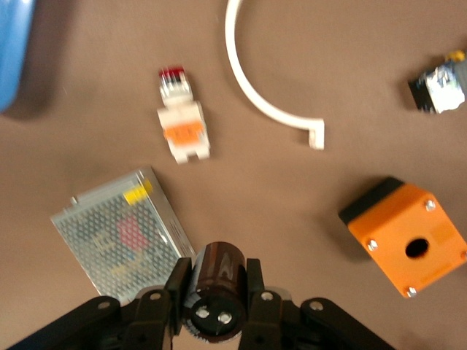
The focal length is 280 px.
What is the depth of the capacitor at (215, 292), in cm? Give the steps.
Physical span ~ 2.7 cm
Edge pixels: (187, 292), (246, 292)
Span in pixels = 246 - 187 = 59 px
Depth = focal length * physical span / span in pixels = 280 * 2.7 / 59 = 12.8 cm
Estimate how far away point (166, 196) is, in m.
0.298
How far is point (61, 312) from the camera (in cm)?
33.7
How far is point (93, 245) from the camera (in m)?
0.270
